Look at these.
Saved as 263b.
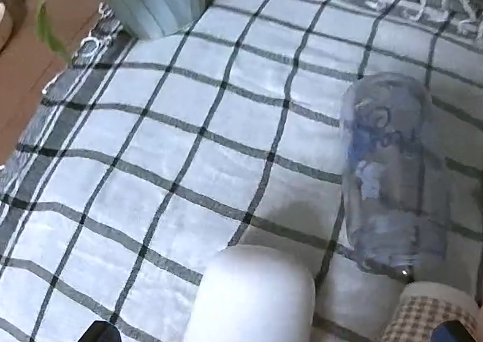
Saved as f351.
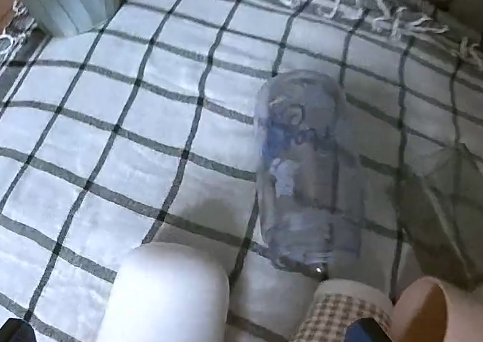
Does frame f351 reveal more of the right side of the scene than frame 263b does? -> yes
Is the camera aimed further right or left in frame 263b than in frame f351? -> left
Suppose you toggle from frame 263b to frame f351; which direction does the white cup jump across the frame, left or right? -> left
